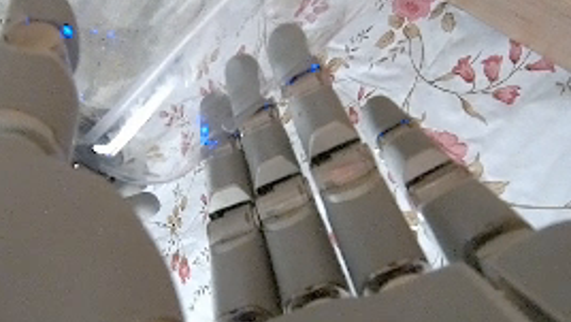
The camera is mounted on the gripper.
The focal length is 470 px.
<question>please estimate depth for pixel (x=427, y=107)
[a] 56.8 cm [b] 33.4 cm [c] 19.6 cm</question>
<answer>[a]</answer>
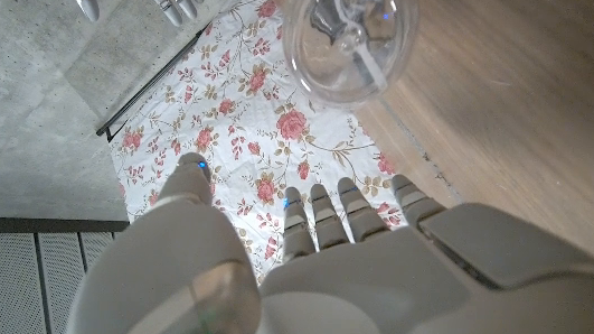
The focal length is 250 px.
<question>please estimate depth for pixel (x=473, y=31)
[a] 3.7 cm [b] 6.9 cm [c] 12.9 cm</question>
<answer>[c]</answer>
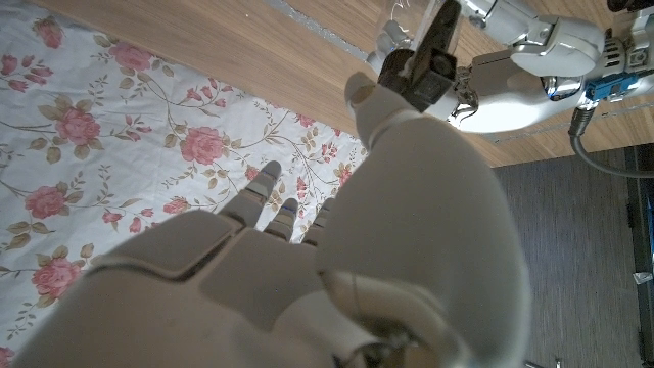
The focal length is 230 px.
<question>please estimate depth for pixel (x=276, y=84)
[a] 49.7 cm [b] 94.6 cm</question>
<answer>[a]</answer>
